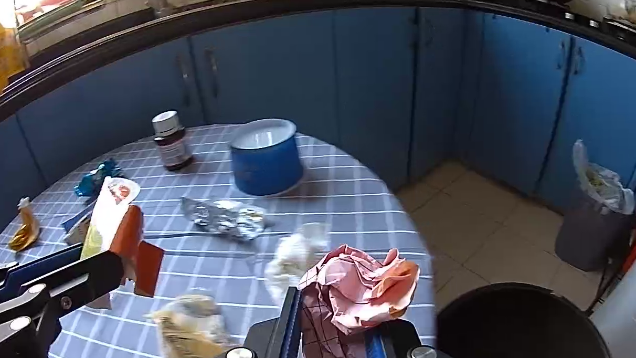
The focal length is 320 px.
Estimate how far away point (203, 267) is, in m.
0.26
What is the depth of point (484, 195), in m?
1.29
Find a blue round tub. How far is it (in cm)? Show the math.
Position in the image: (266, 164)
Opposite edges: (230, 165), (298, 151)
Size in the image = sqrt((298 - 230)**2 + (165 - 151)**2) = 69 px
True size ~ 7.1 cm
Distance from the camera = focal length * true size / size in the image = 320 * 7.1 / 69 = 32.9 cm
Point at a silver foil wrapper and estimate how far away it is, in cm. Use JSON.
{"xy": [226, 219], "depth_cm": 26.1}
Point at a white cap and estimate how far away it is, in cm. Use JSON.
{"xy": [166, 123], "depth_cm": 34.6}
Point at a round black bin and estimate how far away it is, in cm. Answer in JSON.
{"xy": [531, 345], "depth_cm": 31.5}
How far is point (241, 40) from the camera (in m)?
0.60
